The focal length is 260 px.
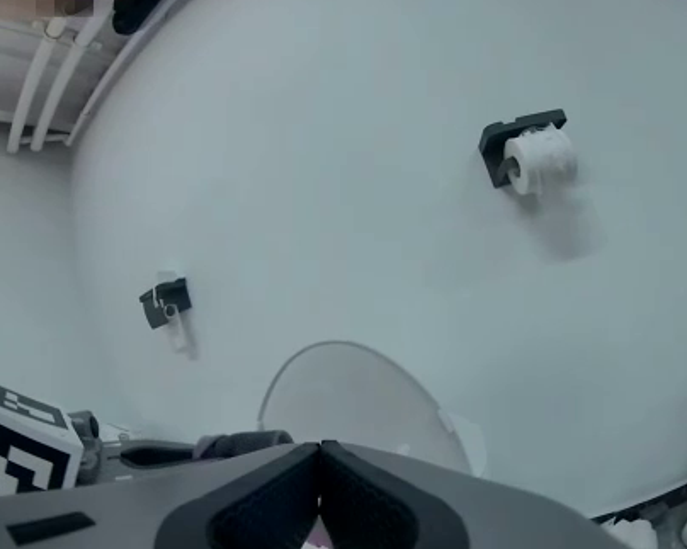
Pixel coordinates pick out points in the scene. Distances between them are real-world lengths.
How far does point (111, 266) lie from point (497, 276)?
5.136ft

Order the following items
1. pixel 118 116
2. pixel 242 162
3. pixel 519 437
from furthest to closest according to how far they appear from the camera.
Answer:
pixel 118 116 > pixel 242 162 > pixel 519 437

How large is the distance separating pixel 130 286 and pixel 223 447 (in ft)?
3.864

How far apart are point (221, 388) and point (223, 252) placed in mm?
467

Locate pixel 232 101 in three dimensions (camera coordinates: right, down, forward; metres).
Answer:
(-0.340, -0.569, 0.723)

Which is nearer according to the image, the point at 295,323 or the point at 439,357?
the point at 439,357

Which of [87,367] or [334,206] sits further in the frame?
[87,367]

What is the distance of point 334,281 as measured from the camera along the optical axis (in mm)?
623

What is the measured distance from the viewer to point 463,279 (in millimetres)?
526

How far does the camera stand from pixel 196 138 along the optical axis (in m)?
0.778

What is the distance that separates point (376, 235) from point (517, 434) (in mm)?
576

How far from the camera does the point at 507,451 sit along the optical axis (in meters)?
0.479

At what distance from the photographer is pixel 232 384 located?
75.4 centimetres

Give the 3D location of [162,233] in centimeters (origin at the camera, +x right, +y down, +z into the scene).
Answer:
(-67.8, -17.6, 84.9)

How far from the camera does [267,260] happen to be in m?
0.687

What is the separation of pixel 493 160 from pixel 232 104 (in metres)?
0.756

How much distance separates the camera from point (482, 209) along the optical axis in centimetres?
51.2

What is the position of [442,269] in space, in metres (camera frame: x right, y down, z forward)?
(0.213, -0.014, 0.541)

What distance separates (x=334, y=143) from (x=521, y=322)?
587 mm

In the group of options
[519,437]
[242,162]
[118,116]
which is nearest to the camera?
[519,437]

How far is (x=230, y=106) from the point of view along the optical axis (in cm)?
72.6

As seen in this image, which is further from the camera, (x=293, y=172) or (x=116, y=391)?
(x=116, y=391)

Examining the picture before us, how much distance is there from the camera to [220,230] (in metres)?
0.744
